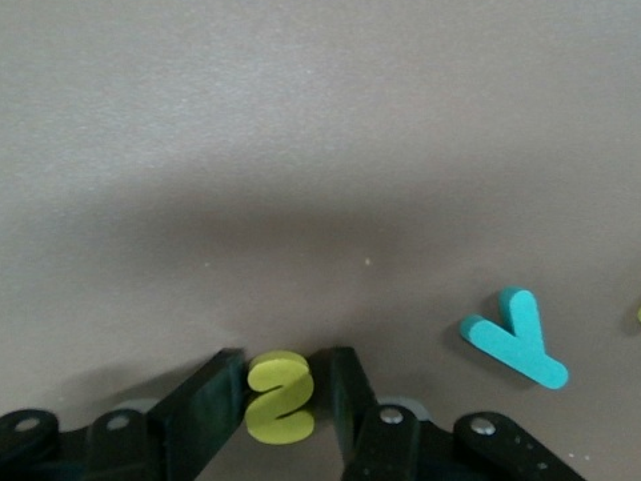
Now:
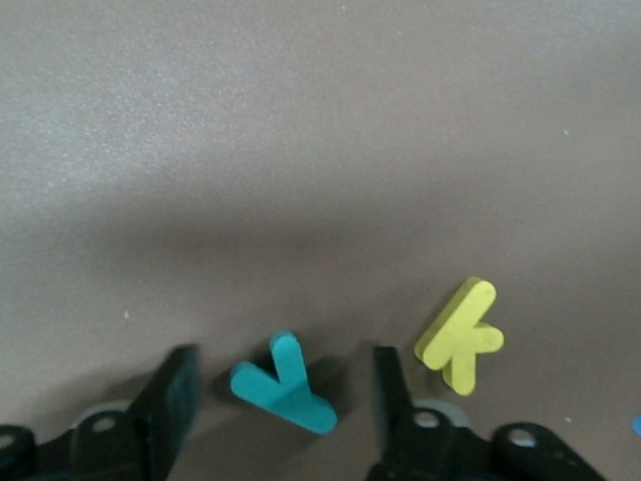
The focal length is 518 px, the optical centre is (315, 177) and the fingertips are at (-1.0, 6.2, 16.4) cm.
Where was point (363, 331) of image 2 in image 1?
[592, 290]
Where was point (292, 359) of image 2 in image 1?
[527, 313]
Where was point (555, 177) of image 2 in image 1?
out of view
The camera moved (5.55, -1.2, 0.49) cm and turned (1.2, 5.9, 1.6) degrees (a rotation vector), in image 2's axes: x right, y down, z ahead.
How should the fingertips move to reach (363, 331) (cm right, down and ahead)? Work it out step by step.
Match in image 1: (592, 290)
Lens distortion: small
Corrected for the turn = (592, 290) rotated by (-1.2, -5.9, -1.6) degrees = (531, 289)
Disparity in x = 531 - 363 = 168 px
Pixels from centre = 531 - 315 = 216 px
Depth = (focal length * move right - pixels from centre * move ahead) / disparity = (518 * 5.55 - 216 * 0.49) / 168 = (2874.9 - 105.84) / 168 = 2769.06 / 168 = 16.5 cm
Right of the camera = (x - centre x) * depth / focal length = (363 - 315) * 16.5 / 518 = 1.5 cm
Down from the camera = (y - centre y) * depth / focal length = (331 - 177) * 16.5 / 518 = 4.9 cm
From the fingertips = (right, down, depth) - fingertips = (1.5, 4.9, 16.5) - (-1.0, 6.2, 16.4) = (2.5, -1.3, 0.1) cm
Would the fingertips close on that exact spot? maybe
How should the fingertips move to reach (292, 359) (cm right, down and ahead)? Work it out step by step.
Match in image 1: (527, 313)
Lens distortion: small
Corrected for the turn = (527, 313) rotated by (-1.2, -5.9, -1.6) degrees = (472, 314)
Disparity in x = 472 - 292 = 180 px
Pixels from centre = 472 - 315 = 157 px
Depth = (focal length * move right - pixels from centre * move ahead) / disparity = (518 * 5.55 - 157 * 0.49) / 180 = (2874.9 - 76.93) / 180 = 2797.97 / 180 = 15.5 cm
Right of the camera = (x - centre x) * depth / focal length = (292 - 315) * 15.5 / 518 = -0.7 cm
Down from the camera = (y - centre y) * depth / focal length = (359 - 177) * 15.5 / 518 = 5.4 cm
From the fingertips = (right, down, depth) - fingertips = (-0.7, 5.4, 15.5) - (-1.0, 6.2, 16.4) = (0.3, -0.8, -0.9) cm
Would the fingertips close on that exact spot? yes
